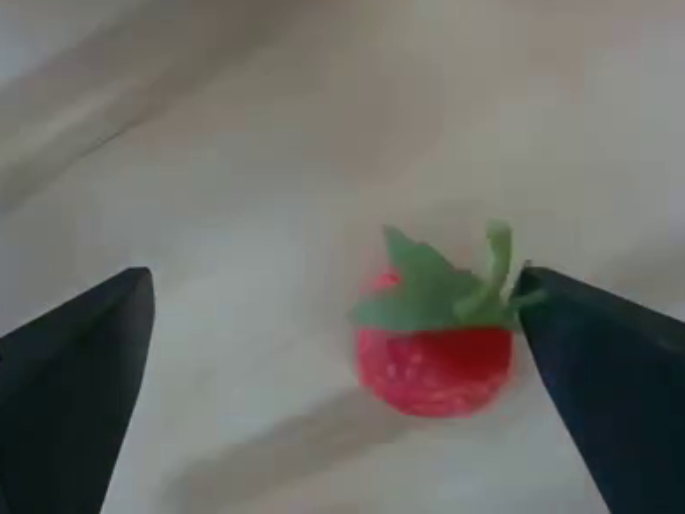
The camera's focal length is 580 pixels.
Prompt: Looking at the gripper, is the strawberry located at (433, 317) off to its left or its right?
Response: right

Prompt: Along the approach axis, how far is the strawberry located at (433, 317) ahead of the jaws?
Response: 1.3 centimetres

